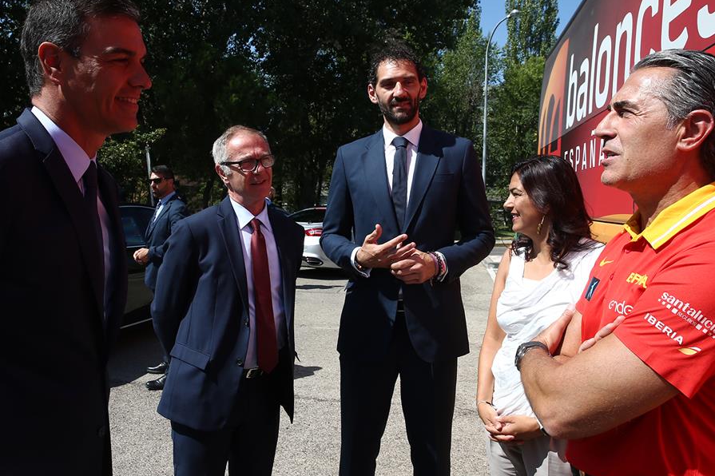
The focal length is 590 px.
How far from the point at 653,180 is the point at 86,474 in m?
1.69

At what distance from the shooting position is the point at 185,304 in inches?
106

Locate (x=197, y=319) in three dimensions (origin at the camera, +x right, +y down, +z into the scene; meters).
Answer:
(-0.69, 0.35, 2.55)

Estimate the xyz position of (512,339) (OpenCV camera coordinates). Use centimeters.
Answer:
(63, 41, 245)

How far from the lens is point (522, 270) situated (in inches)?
102

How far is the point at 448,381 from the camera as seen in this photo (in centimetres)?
272

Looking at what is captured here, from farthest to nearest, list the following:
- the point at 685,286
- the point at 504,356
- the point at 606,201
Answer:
the point at 606,201, the point at 504,356, the point at 685,286

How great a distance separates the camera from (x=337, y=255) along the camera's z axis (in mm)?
2793

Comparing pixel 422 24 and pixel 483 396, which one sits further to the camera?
pixel 422 24

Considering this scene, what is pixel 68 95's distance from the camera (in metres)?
1.61

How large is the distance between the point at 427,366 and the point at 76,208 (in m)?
1.67

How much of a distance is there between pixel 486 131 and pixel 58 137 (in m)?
22.2

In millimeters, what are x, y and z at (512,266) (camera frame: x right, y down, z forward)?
(683, 123, 2654)

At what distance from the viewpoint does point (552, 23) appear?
37920 mm

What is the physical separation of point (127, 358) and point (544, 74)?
6013 mm

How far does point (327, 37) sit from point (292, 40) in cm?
135

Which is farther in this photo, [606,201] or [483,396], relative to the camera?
[606,201]

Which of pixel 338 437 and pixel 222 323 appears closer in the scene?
pixel 222 323

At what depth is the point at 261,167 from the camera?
2.73 metres

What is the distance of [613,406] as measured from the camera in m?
1.31

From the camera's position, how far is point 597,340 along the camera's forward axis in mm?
1435

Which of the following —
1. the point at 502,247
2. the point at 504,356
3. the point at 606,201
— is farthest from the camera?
the point at 502,247

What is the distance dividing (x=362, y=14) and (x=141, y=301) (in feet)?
53.3
